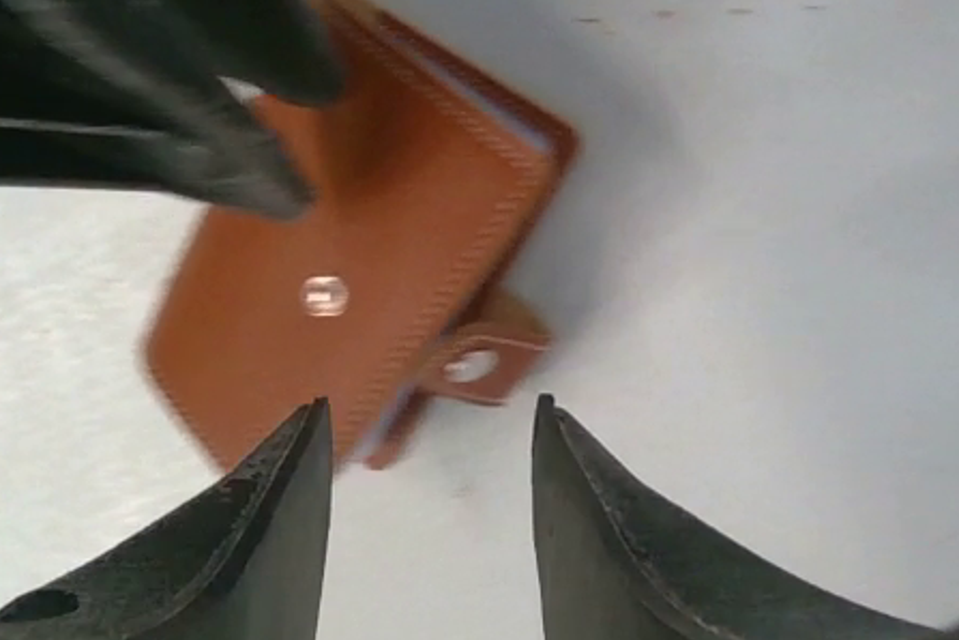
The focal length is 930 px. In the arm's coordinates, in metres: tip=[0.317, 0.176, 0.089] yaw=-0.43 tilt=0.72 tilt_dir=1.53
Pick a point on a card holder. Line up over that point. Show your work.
Card holder: pixel (346, 306)
Going straight down, the gripper lands at: (522, 326)
Error right in the image ~ -0.036 m
Error up in the image ~ 0.006 m
Image right, in the arm's axes = (cos(yaw), sin(yaw)) = (cos(-0.43), sin(-0.43)) = (0.909, -0.417)
Image up, in the arm's axes = (-sin(yaw), cos(yaw)) = (0.417, 0.909)
Move = error right * image right + error up * image up = -0.036 * (0.909, -0.417) + 0.006 * (0.417, 0.909) = (-0.030, 0.020) m
Target = tip + move = (0.317, 0.176) + (-0.030, 0.020) = (0.287, 0.196) m
Length of the move = sqrt((-0.030)**2 + 0.020**2) = 0.036 m
Lined up before the move (within 0.02 m)? 0.036 >= 0.02, so no
